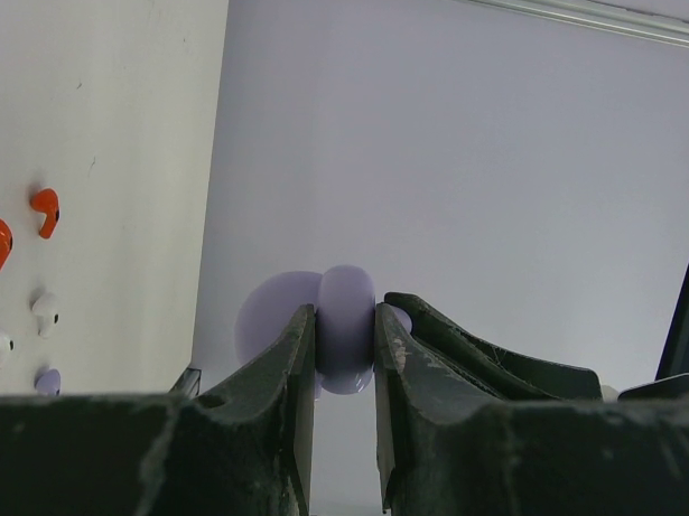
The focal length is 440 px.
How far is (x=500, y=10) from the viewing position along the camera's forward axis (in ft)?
2.39

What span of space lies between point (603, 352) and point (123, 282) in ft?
2.81

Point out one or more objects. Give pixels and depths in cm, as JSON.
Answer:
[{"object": "pale purple charging case", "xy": [345, 330], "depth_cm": 13.8}]

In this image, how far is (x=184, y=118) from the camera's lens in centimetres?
52.8

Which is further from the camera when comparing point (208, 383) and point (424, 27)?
point (208, 383)

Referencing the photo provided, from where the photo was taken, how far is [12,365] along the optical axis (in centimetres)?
26.7

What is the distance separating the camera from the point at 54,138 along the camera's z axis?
0.899 ft

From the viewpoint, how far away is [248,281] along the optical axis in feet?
2.58

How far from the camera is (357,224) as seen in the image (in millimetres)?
779

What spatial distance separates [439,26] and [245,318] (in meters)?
0.73

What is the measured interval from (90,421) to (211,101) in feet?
2.21

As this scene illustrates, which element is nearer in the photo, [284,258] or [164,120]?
[164,120]

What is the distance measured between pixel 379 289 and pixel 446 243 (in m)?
0.15

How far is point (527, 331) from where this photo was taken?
2.732 ft

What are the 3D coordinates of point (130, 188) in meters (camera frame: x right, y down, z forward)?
(-0.196, -0.063, 0.400)

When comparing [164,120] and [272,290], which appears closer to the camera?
[272,290]

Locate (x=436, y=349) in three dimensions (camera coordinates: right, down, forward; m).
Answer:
(0.035, 0.035, 0.165)

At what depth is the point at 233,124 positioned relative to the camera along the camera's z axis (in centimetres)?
73.7
